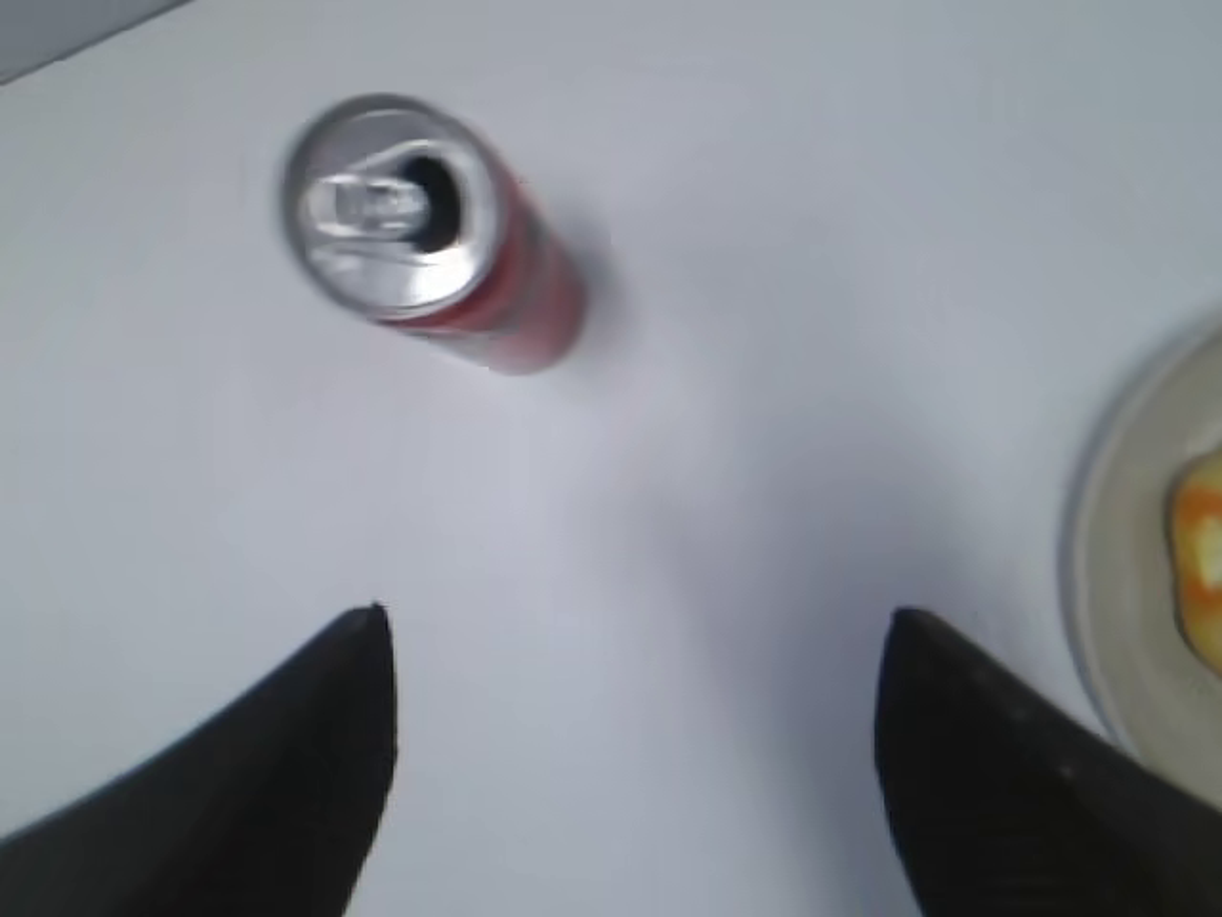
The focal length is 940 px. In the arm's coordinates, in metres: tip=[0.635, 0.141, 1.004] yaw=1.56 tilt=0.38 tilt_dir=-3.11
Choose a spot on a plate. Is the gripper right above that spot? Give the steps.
Plate: at (1127, 554)
Spot straight below the gripper: (629, 523)
Gap right in the picture: about 0.164 m
Gap up in the picture: about -0.007 m
Picture right, in the arm's axes = (cos(yaw), sin(yaw)) = (cos(1.56), sin(1.56)) = (0.011, 1.000)
Picture up, in the arm's axes = (-sin(yaw), cos(yaw)) = (-1.000, 0.011)
Move = gap right * picture right + gap up * picture up = 0.164 * (0.011, 1.000) + (-0.007) * (-1.000, 0.011) = (0.009, 0.164) m
New position = tip + move = (0.635, 0.141) + (0.009, 0.164) = (0.644, 0.305) m
Distance to move = sqrt(0.009^2 + 0.164^2) = 0.164 m
Lined up (within 0.02 m)? 0.164 >= 0.02, so no
